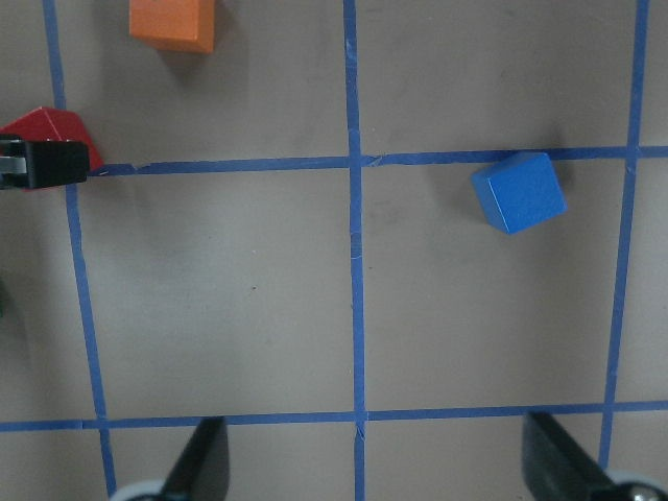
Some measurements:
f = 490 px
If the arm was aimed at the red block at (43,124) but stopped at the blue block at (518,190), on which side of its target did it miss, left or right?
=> Right
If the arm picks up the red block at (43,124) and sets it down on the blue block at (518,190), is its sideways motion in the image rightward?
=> Yes
